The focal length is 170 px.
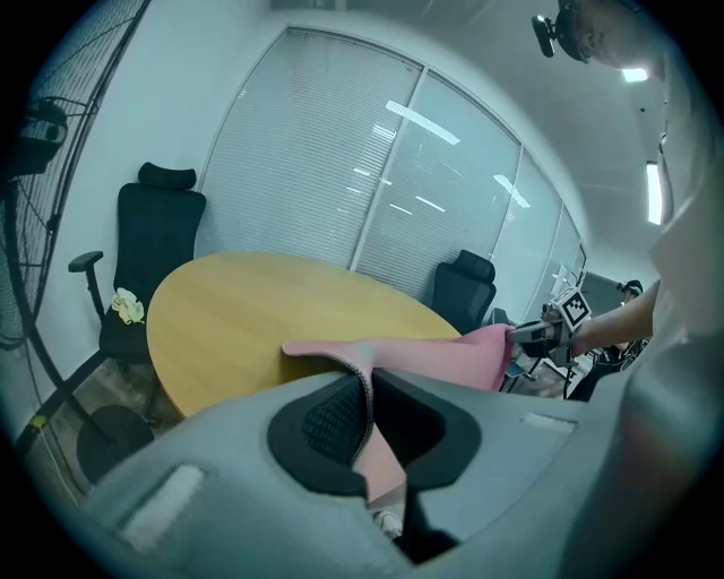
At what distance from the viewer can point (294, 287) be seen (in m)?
0.51

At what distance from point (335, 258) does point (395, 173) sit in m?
0.65

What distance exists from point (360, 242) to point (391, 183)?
0.42 meters

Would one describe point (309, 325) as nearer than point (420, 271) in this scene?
Yes

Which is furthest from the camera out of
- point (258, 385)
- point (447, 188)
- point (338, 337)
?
point (447, 188)

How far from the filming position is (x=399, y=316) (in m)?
0.59

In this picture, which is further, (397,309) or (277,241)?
(277,241)

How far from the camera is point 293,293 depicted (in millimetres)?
468

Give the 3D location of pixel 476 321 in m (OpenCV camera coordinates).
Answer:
(0.890, 0.271, 1.179)

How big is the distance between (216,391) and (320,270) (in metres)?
0.69

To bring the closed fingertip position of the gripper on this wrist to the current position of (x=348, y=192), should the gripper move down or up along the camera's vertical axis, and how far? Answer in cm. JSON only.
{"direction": "up", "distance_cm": 61.4}

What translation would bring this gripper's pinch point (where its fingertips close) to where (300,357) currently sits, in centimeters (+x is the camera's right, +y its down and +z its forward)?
(-10.7, 6.0, 14.2)

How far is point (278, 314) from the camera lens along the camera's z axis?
1.137ft

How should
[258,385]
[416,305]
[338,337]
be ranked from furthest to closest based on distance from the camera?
[416,305], [338,337], [258,385]

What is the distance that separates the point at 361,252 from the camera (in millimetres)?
1069

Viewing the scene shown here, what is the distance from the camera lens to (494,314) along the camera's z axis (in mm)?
1303

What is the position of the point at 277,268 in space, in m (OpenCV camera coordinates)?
(-0.328, -0.072, 0.619)

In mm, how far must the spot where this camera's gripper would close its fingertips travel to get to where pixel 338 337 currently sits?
252

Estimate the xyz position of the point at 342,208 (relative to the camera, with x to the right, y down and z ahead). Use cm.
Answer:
(-12.2, -46.8, 96.2)

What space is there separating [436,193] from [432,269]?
0.53 metres

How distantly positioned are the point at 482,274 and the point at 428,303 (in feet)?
1.55

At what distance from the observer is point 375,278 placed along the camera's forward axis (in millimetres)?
1144

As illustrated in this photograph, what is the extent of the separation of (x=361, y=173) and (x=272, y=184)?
53.0 cm

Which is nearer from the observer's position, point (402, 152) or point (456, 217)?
point (402, 152)

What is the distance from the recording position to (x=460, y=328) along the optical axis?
1.17 m

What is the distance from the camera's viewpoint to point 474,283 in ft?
3.82

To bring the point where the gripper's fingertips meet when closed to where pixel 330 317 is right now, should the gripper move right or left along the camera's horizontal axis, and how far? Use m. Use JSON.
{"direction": "left", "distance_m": 0.087}
